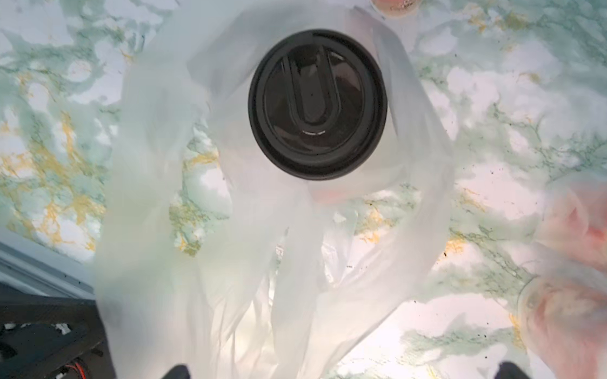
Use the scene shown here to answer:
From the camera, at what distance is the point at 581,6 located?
0.35 m

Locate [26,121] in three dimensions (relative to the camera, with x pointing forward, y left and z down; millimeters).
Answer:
(444, 317, -74)

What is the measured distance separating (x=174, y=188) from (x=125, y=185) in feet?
0.16

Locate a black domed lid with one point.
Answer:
[318,106]

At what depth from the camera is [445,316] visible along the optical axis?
376mm

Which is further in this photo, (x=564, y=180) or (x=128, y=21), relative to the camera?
(x=128, y=21)

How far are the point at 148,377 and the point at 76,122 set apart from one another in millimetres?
311

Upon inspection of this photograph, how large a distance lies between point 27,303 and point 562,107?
0.45 m

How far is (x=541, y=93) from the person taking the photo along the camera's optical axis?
36.0 cm

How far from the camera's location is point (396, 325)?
0.38 m

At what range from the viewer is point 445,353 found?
0.38 m

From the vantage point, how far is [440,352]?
1.237 feet

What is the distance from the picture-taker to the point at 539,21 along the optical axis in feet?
1.18

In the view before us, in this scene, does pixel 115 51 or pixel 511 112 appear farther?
pixel 115 51

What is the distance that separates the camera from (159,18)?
1.379 feet

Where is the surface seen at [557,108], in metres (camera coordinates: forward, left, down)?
(0.358, -0.267, -0.080)

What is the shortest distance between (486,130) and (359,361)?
26.7 centimetres

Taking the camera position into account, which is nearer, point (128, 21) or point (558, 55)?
point (558, 55)
